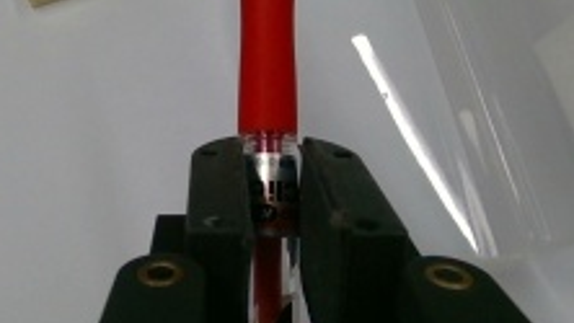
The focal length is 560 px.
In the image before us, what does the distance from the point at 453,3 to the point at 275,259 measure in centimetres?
17.9

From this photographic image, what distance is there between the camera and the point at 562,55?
0.18m

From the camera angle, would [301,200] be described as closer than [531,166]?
Yes

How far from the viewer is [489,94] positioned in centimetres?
21.9

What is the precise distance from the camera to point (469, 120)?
21.8 centimetres

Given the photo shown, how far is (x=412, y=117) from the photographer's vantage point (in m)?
0.22

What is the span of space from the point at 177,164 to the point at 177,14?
2.84 inches

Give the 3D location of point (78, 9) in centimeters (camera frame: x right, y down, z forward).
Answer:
(-9.2, -6.7, 23.7)

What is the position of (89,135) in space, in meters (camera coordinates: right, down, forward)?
(-0.076, -0.010, 0.209)

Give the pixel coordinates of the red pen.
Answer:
[267, 27]

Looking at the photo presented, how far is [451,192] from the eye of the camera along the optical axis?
20.5 cm

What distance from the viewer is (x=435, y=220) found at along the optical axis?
200 mm

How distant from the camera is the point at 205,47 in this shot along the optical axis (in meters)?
0.23

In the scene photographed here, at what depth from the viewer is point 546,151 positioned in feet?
0.62

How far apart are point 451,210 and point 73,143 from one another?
139 millimetres

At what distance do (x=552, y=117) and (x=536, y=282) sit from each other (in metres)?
0.05

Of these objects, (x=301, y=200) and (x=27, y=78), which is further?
(x=27, y=78)
